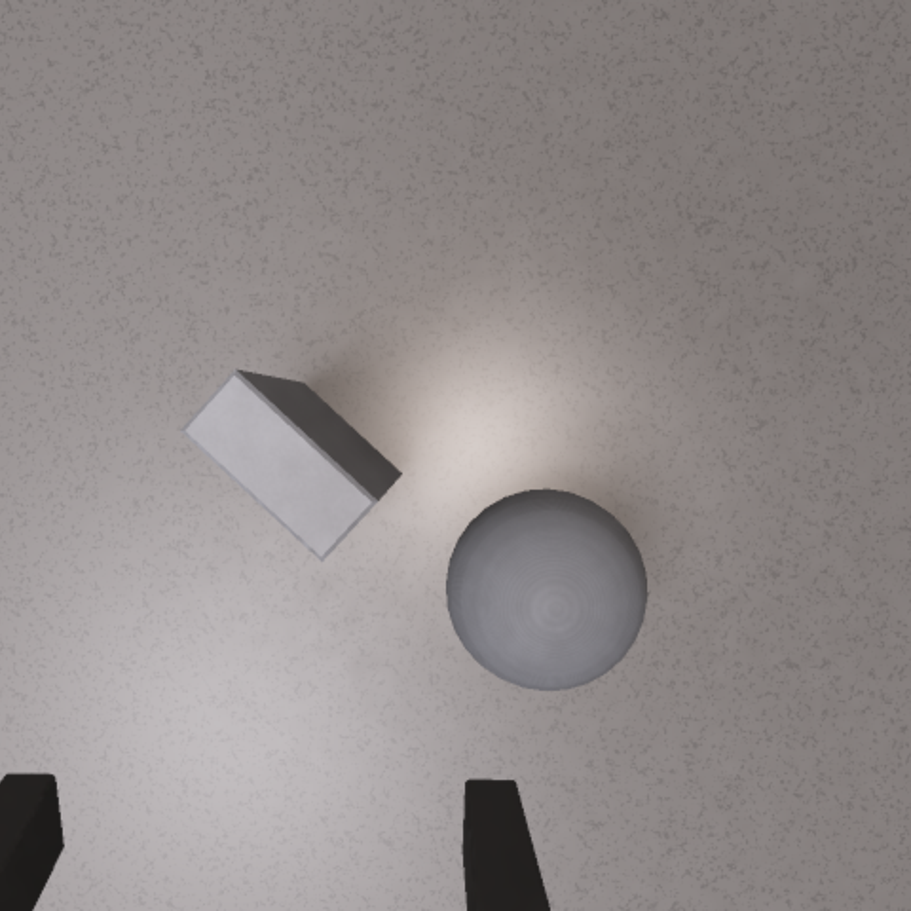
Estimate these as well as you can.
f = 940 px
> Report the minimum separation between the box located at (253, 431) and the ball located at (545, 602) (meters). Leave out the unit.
0.02
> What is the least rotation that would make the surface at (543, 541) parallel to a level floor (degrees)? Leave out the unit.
37
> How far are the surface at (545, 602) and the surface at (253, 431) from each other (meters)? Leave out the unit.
0.07
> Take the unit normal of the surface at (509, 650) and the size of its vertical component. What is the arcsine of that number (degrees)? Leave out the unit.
53
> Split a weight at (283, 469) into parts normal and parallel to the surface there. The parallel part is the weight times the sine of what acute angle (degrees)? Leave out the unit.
0
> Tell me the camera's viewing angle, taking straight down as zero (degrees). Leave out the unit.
3
